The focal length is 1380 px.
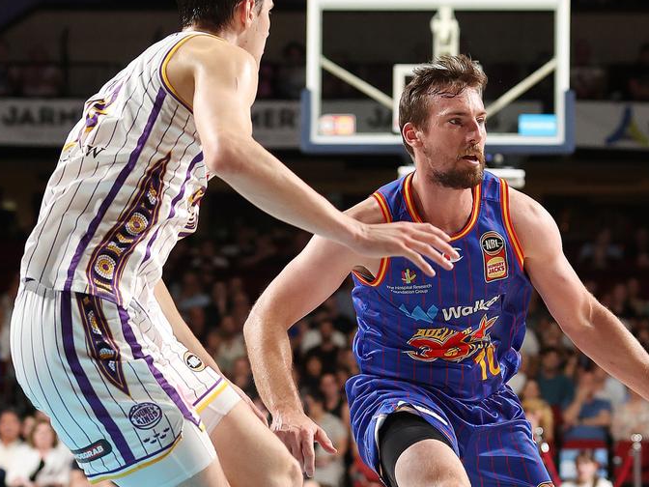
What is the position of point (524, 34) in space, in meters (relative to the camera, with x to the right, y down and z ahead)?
(1.90, -1.98, 12.99)

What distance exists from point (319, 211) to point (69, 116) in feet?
48.2

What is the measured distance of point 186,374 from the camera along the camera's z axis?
12.5 ft

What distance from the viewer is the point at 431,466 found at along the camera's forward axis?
407 cm

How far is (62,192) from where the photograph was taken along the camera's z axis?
3724mm

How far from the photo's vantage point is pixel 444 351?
4.51 meters

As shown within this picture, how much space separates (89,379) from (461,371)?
1.37 metres

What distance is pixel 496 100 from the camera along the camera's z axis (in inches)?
478

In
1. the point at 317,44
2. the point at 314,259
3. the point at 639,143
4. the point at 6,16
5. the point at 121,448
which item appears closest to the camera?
the point at 121,448

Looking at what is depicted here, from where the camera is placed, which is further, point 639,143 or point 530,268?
point 639,143

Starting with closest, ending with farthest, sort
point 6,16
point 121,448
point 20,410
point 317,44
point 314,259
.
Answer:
point 121,448 → point 314,259 → point 317,44 → point 20,410 → point 6,16

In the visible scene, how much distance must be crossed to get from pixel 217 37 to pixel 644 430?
9.09 metres

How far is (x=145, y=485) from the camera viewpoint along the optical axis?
3669 millimetres

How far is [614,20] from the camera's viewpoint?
19853mm

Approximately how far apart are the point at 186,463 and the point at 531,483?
49.7 inches

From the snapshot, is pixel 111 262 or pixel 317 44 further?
pixel 317 44

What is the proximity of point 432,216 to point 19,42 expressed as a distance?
1770cm

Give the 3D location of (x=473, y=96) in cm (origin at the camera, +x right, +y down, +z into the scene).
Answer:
(48, -47, 442)

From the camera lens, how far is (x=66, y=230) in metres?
3.69

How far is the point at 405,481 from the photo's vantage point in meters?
4.10

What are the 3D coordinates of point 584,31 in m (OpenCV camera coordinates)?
(3.79, -3.09, 19.92)

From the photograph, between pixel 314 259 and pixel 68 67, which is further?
pixel 68 67

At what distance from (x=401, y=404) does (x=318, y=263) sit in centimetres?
52
